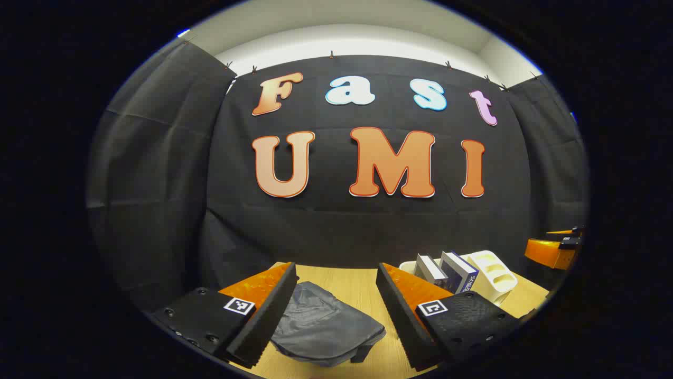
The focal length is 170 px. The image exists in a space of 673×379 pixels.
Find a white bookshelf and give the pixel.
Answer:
[493,274]

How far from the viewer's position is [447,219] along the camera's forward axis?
0.651m

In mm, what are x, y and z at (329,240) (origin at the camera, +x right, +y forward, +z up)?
(-30, 730, -262)

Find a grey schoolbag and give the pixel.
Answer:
[321,327]

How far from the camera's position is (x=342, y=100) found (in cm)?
67.0

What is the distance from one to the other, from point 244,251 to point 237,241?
7.2 cm

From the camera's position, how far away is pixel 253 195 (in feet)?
2.443

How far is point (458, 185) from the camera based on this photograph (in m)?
0.638

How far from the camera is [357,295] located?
50.9 cm

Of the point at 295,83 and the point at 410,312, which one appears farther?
the point at 295,83

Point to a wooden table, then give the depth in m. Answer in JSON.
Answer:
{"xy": [358, 288], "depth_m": 0.558}

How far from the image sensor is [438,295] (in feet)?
0.238

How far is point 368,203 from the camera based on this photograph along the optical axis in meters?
0.691

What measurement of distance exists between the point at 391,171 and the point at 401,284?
613 millimetres

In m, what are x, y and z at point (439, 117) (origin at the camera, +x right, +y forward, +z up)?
(0.478, 0.614, 0.387)

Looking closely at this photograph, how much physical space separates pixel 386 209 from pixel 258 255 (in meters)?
0.717

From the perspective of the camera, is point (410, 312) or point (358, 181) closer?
point (410, 312)

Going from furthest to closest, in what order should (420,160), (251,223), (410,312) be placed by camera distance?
(251,223) → (420,160) → (410,312)

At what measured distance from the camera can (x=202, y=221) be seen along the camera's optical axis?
2.314 ft

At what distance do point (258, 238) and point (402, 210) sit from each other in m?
0.718
